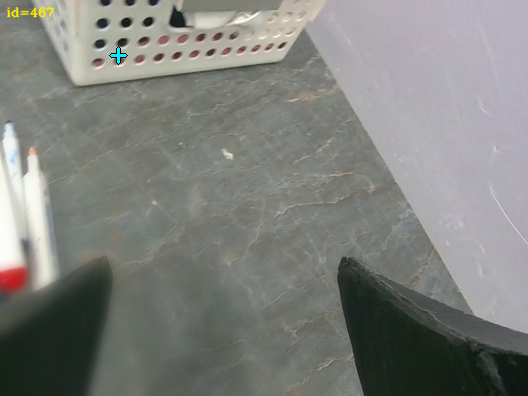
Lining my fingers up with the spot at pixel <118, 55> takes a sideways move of 7.2 cm to the left.
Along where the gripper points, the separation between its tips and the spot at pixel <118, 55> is 16.7 cm.
